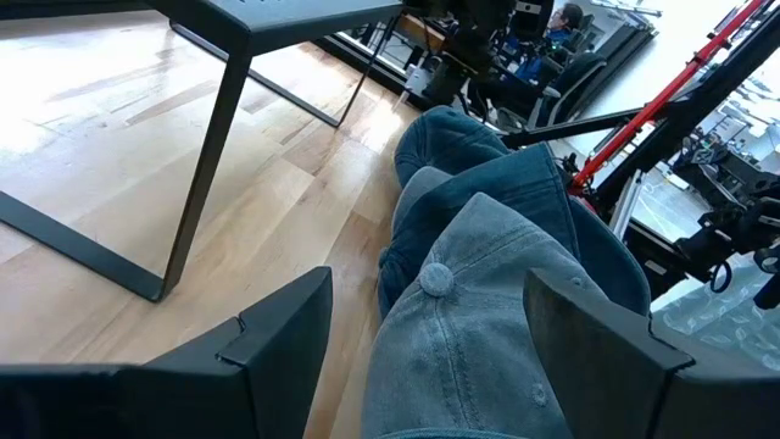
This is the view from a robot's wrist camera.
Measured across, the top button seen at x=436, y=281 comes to 1.4 centimeters.
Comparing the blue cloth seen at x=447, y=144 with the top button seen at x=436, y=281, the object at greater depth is the blue cloth.
